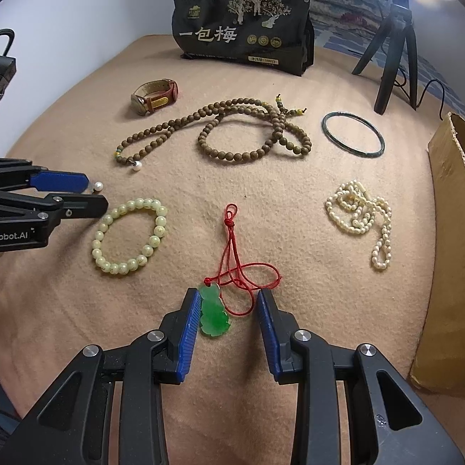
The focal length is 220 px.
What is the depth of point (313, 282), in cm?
12.3
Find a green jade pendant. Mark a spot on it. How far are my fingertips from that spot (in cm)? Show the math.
Where the fingertips would meet: pixel (230, 297), depth ≈ 12.9 cm
Green jade pendant: pixel (213, 314), depth ≈ 12.0 cm
Forward = object depth - fingertip depth = 12.0 - 12.9 = -0.9 cm
Right of the fingertips ≈ -1.0 cm
Down from the fingertips ≈ 0.7 cm
Distance = sqrt(forward^2 + right^2 + down^2) = sqrt((-0.9)^2 + (-1.0)^2 + 0.7^2) = 1.5 cm
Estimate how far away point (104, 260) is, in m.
0.138
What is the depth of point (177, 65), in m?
0.278
